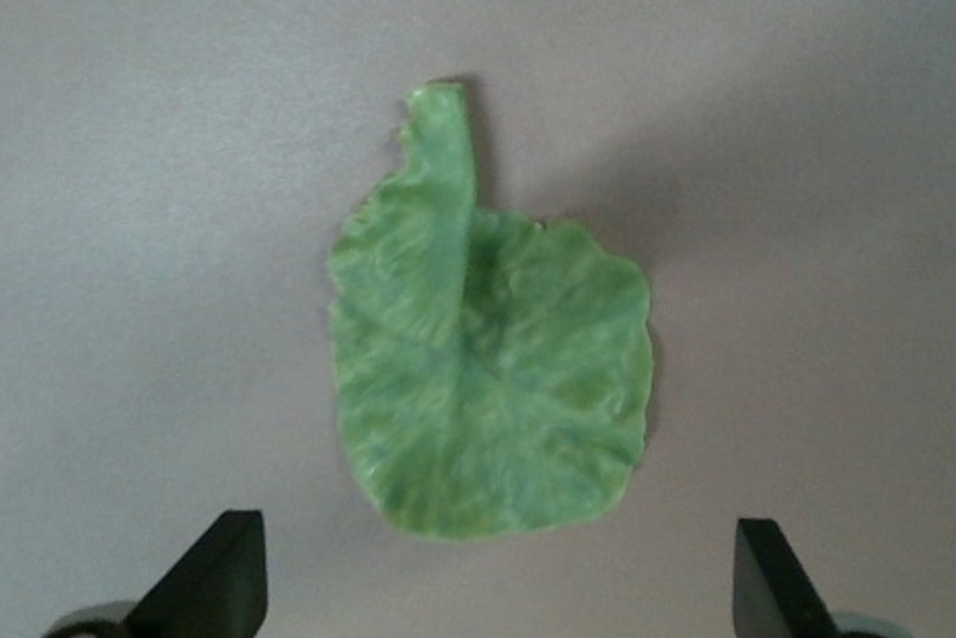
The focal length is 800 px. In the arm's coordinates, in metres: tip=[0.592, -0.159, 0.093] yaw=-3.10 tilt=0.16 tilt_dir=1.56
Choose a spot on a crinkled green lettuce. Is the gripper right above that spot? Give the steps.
Crinkled green lettuce: pixel (488, 330)
Going straight down, the gripper lands at: (520, 381)
Offset right in the picture ≈ -0.010 m
Offset up in the picture ≈ 0.017 m
Picture right, in the arm's axes = (cos(yaw), sin(yaw)) = (cos(-3.10), sin(-3.10)) = (-0.999, -0.042)
Picture up, in the arm's axes = (-sin(yaw), cos(yaw)) = (0.042, -0.999)
Move = offset right × picture right + offset up × picture up = -0.010 × (-0.999, -0.042) + 0.017 × (0.042, -0.999) = (0.011, -0.017) m
Goal = tip + move = (0.592, -0.159) + (0.011, -0.017) = (0.603, -0.176) m
Length of the move = √(0.011² + (-0.017)²) = 0.02025 m
Lined up (within 0.02 m)? 0.02025 ≥ 0.02, so no
